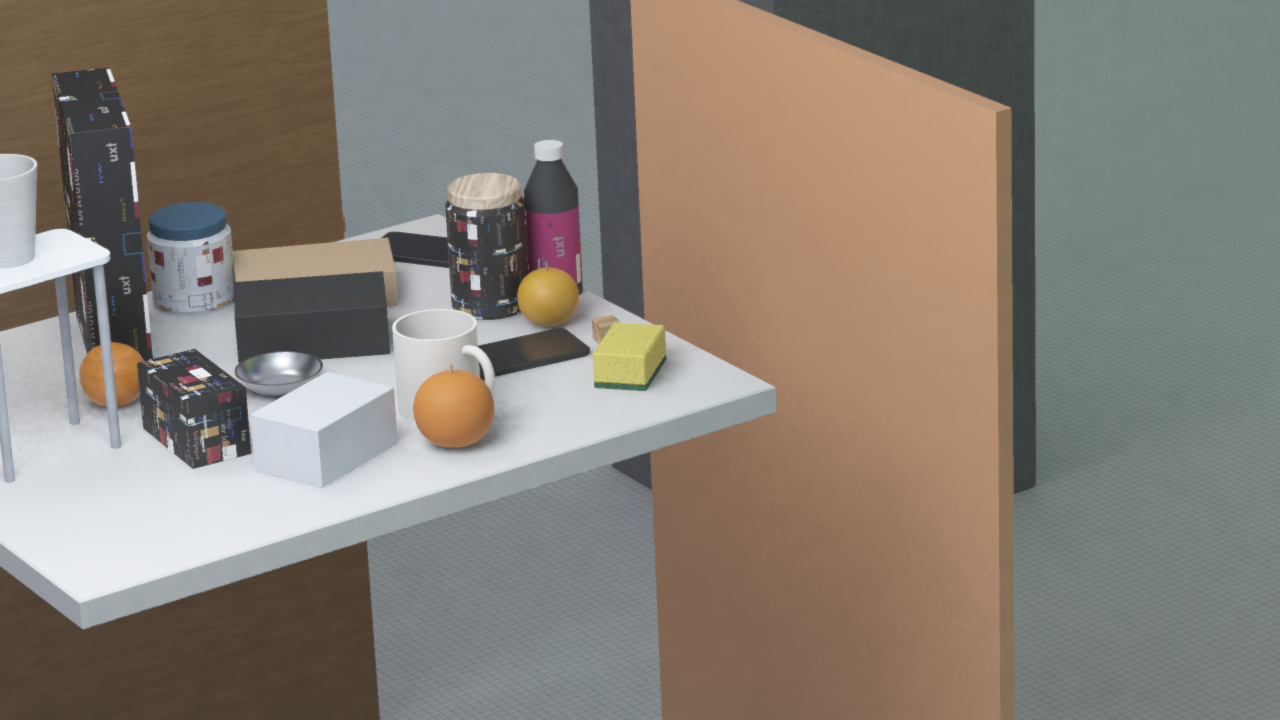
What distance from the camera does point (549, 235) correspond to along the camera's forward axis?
168.17 inches

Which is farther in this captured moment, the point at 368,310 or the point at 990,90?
the point at 990,90

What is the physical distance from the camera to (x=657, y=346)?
161.31 inches

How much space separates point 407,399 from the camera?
401.3cm

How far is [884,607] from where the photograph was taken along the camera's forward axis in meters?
4.513

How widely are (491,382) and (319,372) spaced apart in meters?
0.209

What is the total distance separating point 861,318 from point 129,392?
2.743 ft

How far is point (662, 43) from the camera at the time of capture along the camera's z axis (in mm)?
4606

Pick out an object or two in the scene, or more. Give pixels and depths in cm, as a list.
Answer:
- box [313,316]: 415.8 cm
- bottle [553,214]: 426.2 cm

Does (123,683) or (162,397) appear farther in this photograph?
(123,683)

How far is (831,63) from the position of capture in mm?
4333

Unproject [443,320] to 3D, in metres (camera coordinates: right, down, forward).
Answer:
(-0.198, -0.040, 4.054)

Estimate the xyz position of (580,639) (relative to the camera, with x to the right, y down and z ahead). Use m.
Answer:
(-0.078, 0.365, 5.262)

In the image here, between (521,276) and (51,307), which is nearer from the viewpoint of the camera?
(521,276)

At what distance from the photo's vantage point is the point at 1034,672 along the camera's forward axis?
16.808 feet

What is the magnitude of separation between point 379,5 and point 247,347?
3.739m

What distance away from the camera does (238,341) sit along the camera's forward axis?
4.160 metres

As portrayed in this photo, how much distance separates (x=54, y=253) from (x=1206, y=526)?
2.102 m
